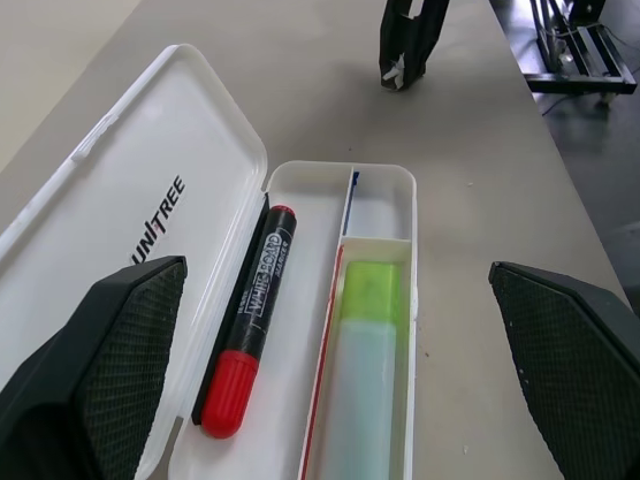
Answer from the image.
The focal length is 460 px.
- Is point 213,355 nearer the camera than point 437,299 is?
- yep
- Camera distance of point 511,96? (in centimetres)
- It's 34.1 cm away.
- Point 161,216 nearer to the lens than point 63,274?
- nope
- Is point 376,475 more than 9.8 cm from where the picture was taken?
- yep
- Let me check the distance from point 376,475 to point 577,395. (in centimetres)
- Straight line: 11.2 cm.
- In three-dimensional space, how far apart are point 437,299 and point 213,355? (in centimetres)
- About 10.8 cm apart.
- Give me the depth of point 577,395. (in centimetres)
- Close to 7.2 cm.
